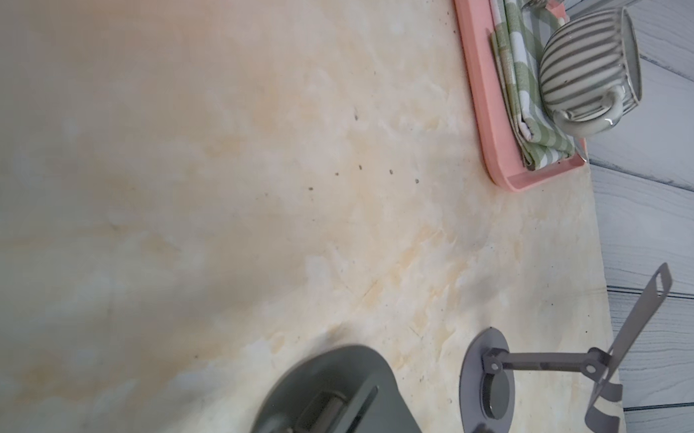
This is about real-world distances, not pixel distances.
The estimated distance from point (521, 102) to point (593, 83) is 3 inches.
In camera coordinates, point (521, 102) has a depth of 12 inches.
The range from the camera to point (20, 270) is 3 inches.
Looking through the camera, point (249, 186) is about 5 inches away.
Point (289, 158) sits 6 inches from the camera.
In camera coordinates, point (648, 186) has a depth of 20 inches.
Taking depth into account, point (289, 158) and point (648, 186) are 24 inches apart.
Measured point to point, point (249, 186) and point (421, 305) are 5 inches apart.
